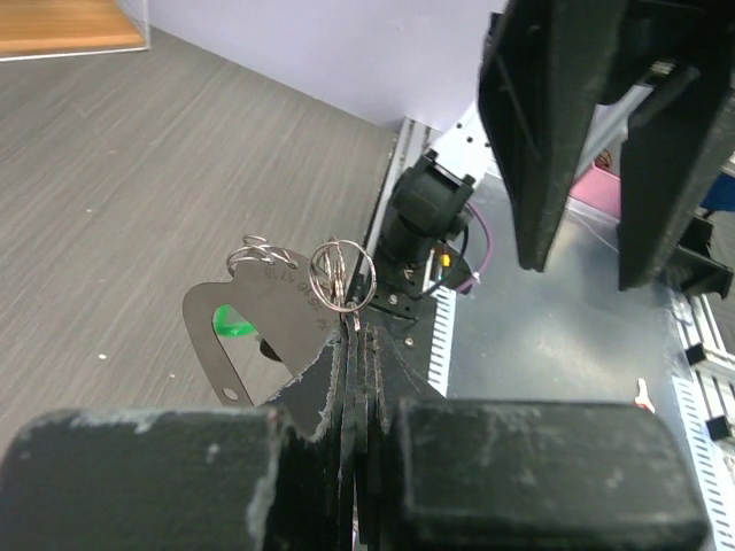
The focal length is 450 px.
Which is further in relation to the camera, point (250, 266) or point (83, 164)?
point (83, 164)

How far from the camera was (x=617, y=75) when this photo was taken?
0.167 metres

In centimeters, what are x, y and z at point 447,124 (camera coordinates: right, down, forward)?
(13.3, -25.8, 75.8)

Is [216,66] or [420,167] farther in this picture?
[216,66]

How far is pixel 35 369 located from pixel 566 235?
0.722 m

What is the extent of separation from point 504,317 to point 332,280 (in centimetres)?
47.7

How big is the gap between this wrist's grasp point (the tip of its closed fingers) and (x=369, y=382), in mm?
57

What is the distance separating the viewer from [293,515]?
46mm

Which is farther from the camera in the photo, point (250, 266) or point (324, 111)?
point (324, 111)

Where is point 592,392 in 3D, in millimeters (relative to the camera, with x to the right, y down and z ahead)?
(280, 143, 561)

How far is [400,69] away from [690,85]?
2.033ft

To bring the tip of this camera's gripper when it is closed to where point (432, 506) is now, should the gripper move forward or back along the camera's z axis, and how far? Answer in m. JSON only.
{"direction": "back", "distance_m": 0.116}

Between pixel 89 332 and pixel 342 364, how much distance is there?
0.389m

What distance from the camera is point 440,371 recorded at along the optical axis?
1.655 feet

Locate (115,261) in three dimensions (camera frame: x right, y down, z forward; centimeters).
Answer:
(-25.6, -1.7, 45.2)

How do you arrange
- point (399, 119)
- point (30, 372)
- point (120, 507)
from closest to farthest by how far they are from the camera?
point (120, 507)
point (30, 372)
point (399, 119)

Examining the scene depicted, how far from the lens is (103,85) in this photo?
58.9cm

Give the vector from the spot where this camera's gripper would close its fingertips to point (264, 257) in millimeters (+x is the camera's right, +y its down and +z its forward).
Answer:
(-32, -25, 5)

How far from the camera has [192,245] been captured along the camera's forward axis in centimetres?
49.4

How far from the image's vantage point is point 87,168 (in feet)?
1.660

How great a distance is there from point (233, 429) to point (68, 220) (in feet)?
1.727

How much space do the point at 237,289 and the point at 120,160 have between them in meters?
0.462

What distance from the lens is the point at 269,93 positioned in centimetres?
70.2

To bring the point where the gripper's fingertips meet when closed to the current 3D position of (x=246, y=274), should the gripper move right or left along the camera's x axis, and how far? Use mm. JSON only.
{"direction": "left", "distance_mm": 40}

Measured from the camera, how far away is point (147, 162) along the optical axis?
0.540 metres

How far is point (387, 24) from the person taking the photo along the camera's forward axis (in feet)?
2.152

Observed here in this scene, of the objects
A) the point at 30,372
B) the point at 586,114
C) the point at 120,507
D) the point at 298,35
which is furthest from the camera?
the point at 298,35
